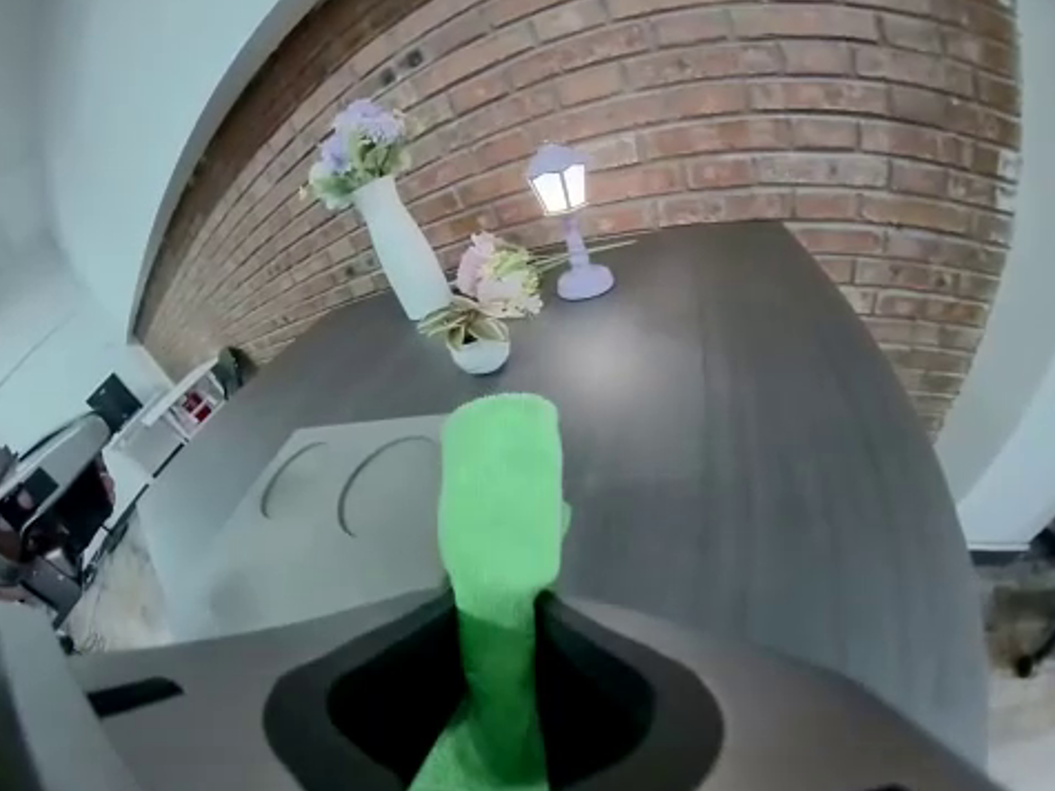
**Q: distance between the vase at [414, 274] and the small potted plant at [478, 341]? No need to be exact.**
29 centimetres

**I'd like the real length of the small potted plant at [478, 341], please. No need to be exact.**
8 centimetres

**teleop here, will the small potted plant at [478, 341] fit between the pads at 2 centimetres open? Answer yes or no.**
No

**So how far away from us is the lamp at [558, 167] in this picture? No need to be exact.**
31 centimetres

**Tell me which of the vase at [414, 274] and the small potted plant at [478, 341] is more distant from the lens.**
The vase

